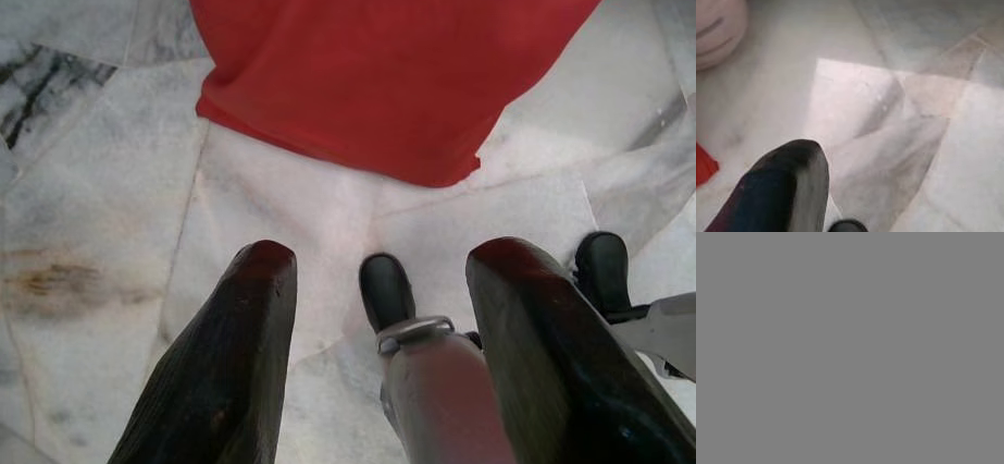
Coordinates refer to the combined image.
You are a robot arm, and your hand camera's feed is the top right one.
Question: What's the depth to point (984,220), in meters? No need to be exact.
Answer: 0.61

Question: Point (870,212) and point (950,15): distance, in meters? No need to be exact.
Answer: 0.31

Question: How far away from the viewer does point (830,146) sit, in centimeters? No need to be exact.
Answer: 65

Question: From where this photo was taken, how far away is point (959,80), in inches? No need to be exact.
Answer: 26

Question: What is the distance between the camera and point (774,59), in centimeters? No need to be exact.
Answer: 67

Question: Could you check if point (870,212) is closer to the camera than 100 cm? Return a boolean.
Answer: true

